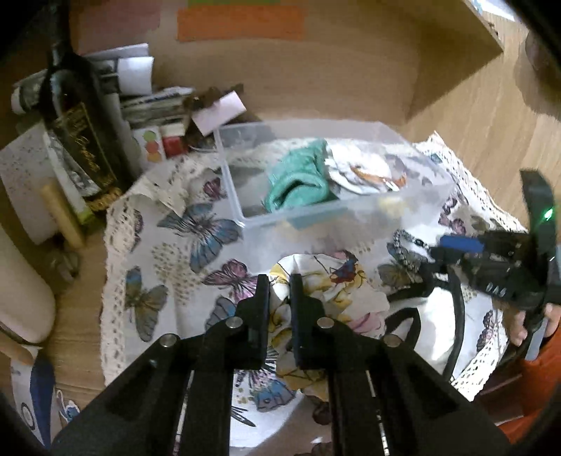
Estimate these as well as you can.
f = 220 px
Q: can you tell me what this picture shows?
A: it shows a cluttered tabletop with a patterned cloth, a see-through bin holding some fabric, and dark gripper jaws reaching in from the bottom.
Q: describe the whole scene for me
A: a black gripper is pointing at a crumpled piece of patterned fabric on a table covered with a lace-edged butterfly cloth. behind it is a clear bin with a teal cloth and some pale fabric inside, and a dark bottle stands off to the left. on the right, a hand is holding a black device.
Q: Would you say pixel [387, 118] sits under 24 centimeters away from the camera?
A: No
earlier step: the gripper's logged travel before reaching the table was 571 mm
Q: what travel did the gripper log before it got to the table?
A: it logged 571 mm of travel.
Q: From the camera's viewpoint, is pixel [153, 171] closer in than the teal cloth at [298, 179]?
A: No
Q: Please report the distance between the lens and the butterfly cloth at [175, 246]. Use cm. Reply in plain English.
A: Relative to the camera, the butterfly cloth at [175, 246] sits at a depth of 19.5 centimeters.
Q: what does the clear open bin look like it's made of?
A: it looks like it's made of clear plastic.
